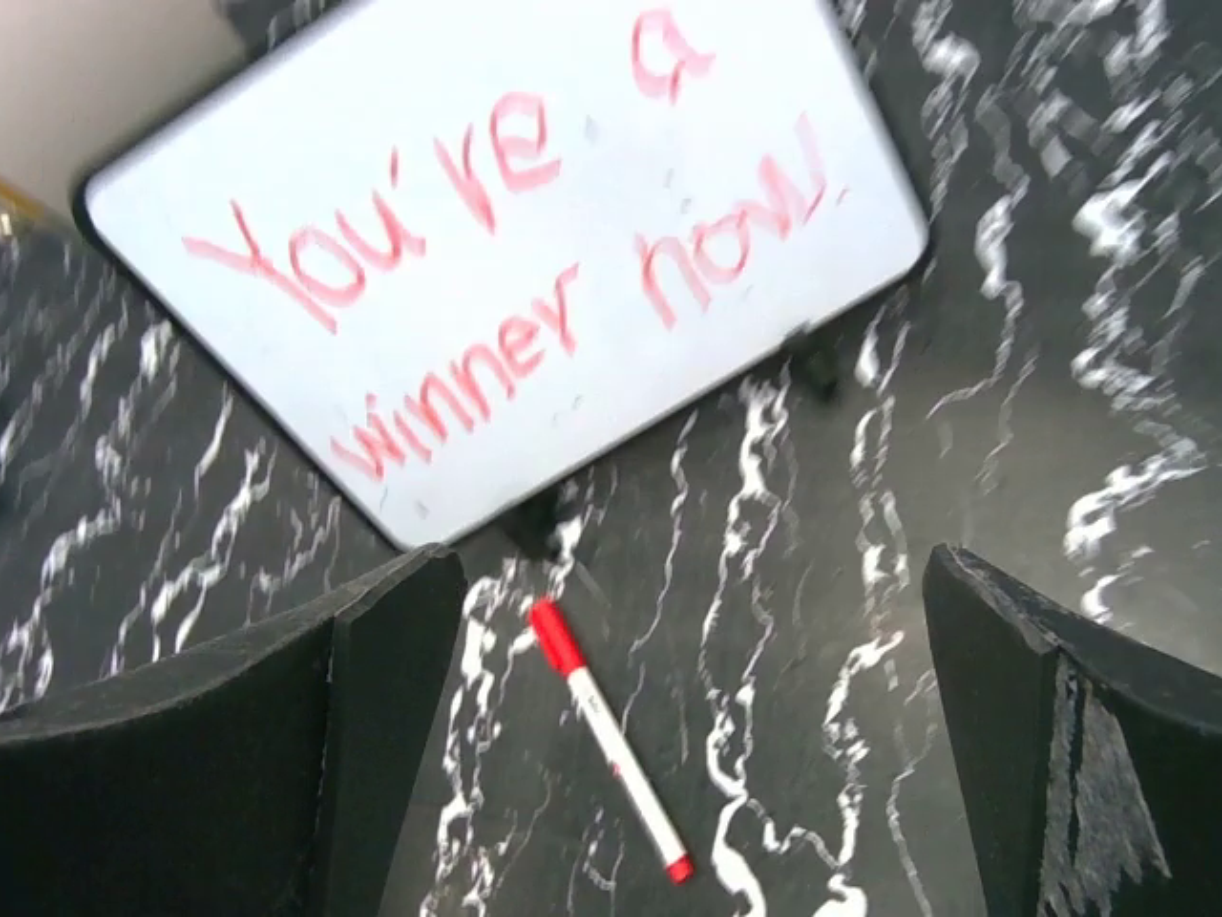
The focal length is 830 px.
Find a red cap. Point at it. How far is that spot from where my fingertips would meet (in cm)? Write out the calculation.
Where the fingertips would meet: at (688, 565), depth ≈ 14.9 cm
Red cap: at (560, 648), depth ≈ 38.2 cm
Forward = object depth − fingertip depth = 38.2 − 14.9 = 23.3 cm
Right of the fingertips ≈ -7.2 cm
Down from the fingertips ≈ 6.6 cm
Straight-line distance = √(forward² + right² + down²) = √(23.3² + (-7.2)² + 6.6²) = 25.3 cm
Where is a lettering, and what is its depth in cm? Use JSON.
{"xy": [682, 67], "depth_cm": 32.0}
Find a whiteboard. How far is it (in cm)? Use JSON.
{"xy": [508, 211], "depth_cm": 33.5}
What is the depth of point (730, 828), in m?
0.342
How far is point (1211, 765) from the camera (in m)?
0.061
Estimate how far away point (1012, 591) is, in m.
0.118
